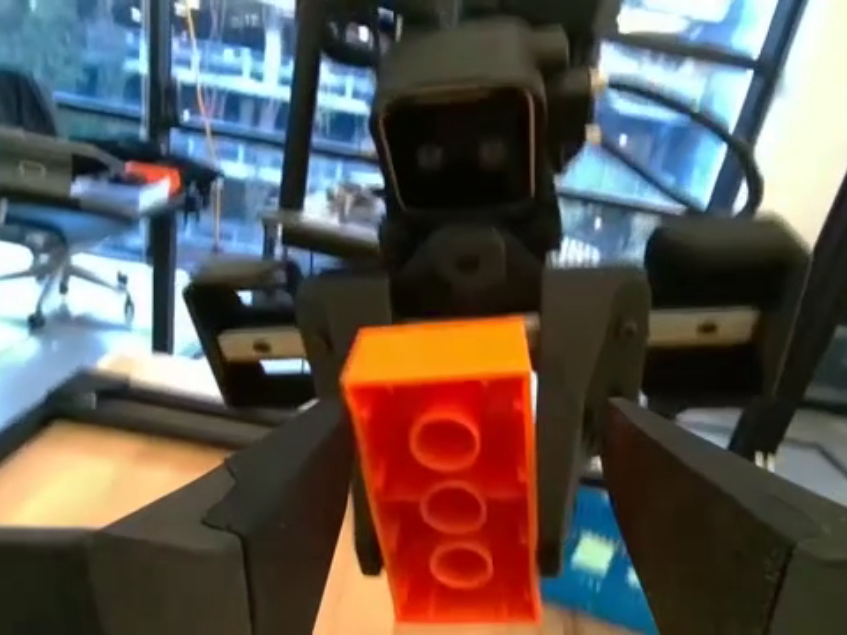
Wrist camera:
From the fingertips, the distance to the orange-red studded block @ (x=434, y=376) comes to 1.4 centimetres.
